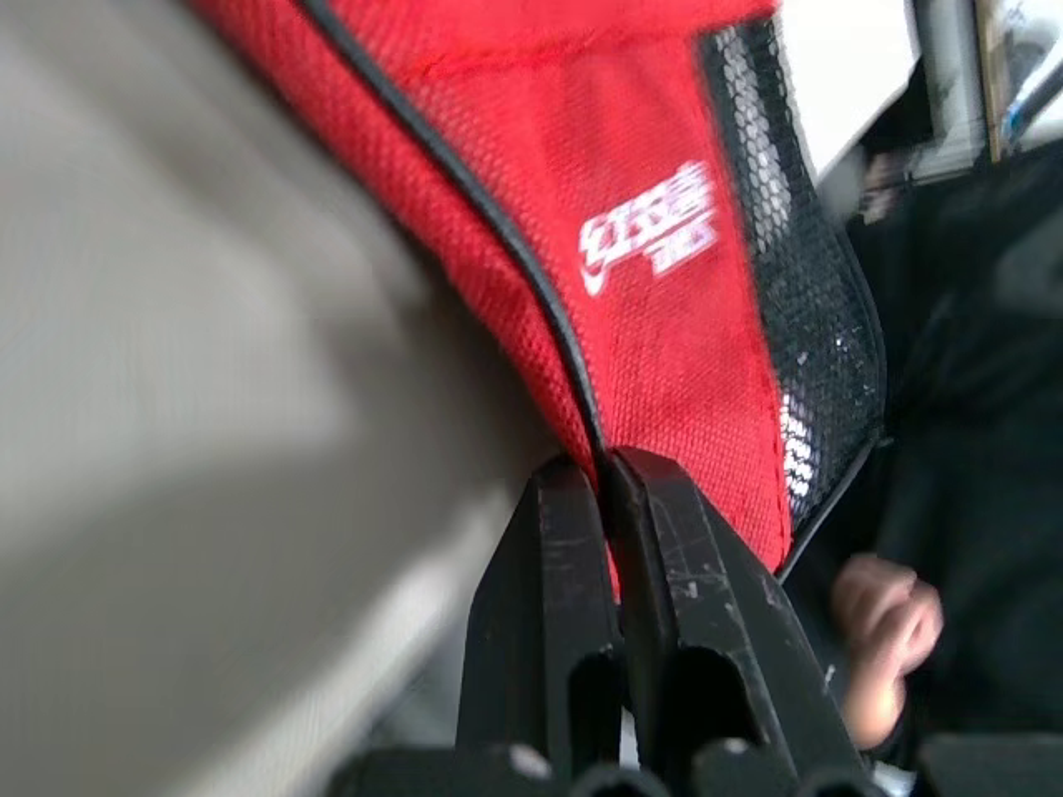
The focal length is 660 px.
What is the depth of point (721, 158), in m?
0.145
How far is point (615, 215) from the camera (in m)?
0.115
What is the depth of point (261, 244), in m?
0.087
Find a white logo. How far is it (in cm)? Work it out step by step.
Position in the image: (661, 224)
Edge pixels: (631, 201), (668, 268)
Size in the image = sqrt((668 - 631)**2 + (268 - 201)**2) = 77 px
Actual size ~ 1.5 cm
Distance from the camera = focal length * actual size / size in the image = 660 * 1.5 / 77 = 12.9 cm
